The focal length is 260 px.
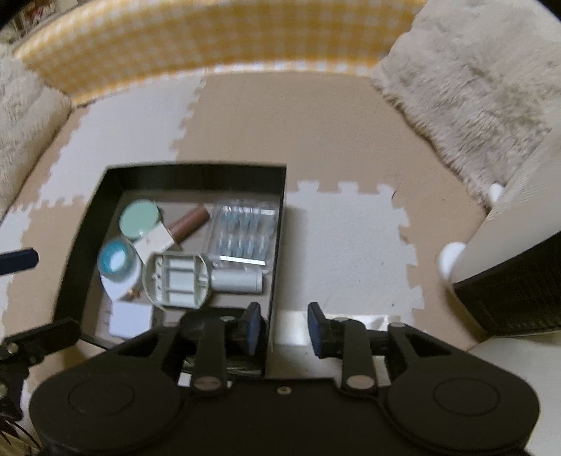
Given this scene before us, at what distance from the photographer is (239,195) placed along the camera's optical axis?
26.5cm

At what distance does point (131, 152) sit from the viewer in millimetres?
330

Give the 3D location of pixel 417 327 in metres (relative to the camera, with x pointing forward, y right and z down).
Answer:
(0.228, 0.130, 0.084)

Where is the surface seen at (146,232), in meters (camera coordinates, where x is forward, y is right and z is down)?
(0.250, -0.150, -0.012)

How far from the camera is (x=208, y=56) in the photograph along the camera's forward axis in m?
0.39

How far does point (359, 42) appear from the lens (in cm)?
35.2

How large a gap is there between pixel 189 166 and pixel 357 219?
0.18m

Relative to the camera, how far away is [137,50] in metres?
0.33

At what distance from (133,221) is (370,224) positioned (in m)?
0.27

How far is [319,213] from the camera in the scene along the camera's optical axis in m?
0.28

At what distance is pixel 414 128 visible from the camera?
35.2 cm

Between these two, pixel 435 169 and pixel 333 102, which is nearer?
pixel 435 169

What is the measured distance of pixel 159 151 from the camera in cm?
32.8

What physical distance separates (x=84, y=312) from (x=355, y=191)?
1.077 feet

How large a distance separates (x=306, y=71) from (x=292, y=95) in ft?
0.31

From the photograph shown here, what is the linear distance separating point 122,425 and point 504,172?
15.87 inches

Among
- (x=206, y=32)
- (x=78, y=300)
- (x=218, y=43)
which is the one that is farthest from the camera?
(x=218, y=43)

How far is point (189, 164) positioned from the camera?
0.23m

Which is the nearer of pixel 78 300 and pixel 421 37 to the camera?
pixel 78 300

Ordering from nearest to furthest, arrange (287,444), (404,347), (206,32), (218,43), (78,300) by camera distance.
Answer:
(287,444)
(404,347)
(78,300)
(206,32)
(218,43)

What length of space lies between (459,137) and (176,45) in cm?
49.1

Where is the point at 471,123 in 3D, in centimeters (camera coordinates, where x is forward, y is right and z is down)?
(24.8, 23.5, -15.3)
